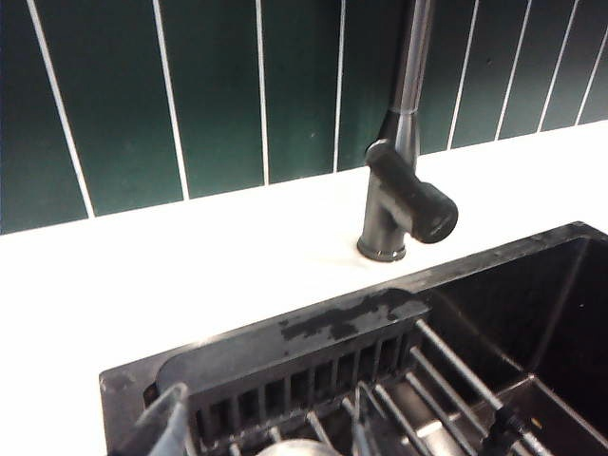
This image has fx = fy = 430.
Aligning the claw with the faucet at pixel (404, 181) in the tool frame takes 0.081m right and 0.055m down.
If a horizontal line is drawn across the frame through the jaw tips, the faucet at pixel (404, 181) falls above it.
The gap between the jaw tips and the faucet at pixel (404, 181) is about 0.275m.
